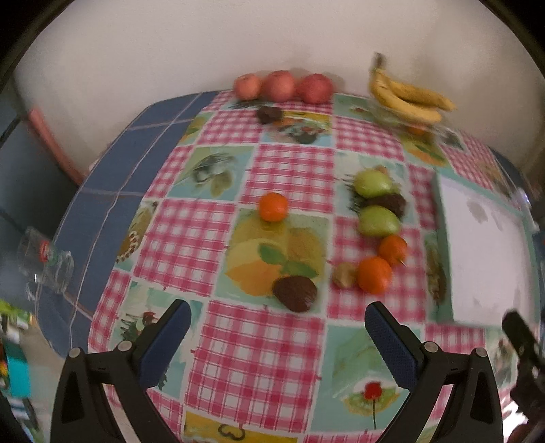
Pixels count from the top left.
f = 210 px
**Question:** Does the small round orange fruit located at column 273, row 203 span more than 2 cm in width?
**Answer:** Yes

**Question:** Is the small dark brown fruit located at column 296, row 292 too wide for the robot's fingers, which open to 9 cm?
**Answer:** No

**Question:** With the small round orange fruit located at column 273, row 203 as the fixed target, is the small dark brown fruit located at column 296, row 292 moved down or up in the image?
**Answer:** Up

